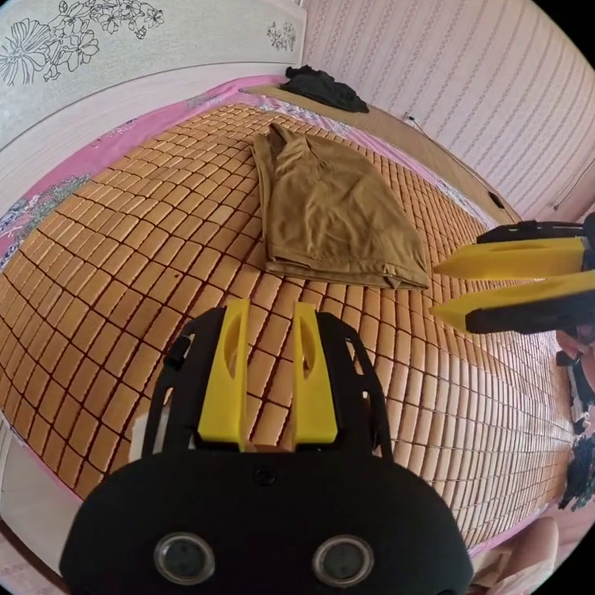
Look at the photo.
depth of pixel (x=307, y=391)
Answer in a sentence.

Pixel (x=307, y=391) is at a depth of 2.9 in.

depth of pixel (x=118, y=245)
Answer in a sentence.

Pixel (x=118, y=245) is at a depth of 8.4 in.

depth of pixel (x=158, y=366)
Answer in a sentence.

Pixel (x=158, y=366) is at a depth of 6.8 in.

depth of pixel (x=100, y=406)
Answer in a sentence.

Pixel (x=100, y=406) is at a depth of 5.3 in.

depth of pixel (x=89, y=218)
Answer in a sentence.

Pixel (x=89, y=218) is at a depth of 8.5 in.

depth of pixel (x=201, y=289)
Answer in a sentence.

Pixel (x=201, y=289) is at a depth of 8.7 in.

